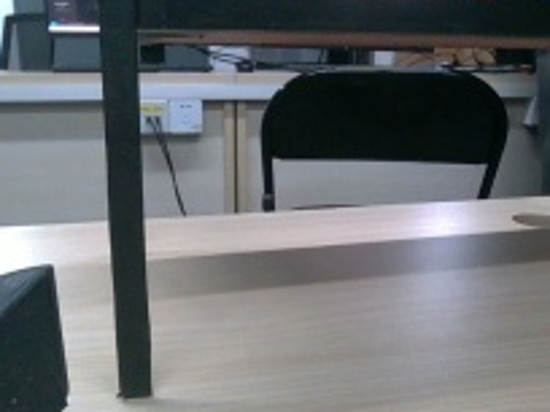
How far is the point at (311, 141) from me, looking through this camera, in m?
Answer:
The camera sees the point at (311, 141) at a depth of 1.07m.
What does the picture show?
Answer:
A light wood-look table with a black frame standing on it, a black chair behind it, and another desk with cables and equipment in the background.
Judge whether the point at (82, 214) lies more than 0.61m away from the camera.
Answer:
yes
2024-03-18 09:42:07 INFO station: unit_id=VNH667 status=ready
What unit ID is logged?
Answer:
The unit ID is VNH667.
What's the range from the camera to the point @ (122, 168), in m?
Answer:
The depth at the point @ (122, 168) is 0.23m.
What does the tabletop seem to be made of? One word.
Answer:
Wood
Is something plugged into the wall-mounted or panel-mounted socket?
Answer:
Yes, a dark cable is plugged in there.
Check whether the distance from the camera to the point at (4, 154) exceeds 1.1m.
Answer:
yes
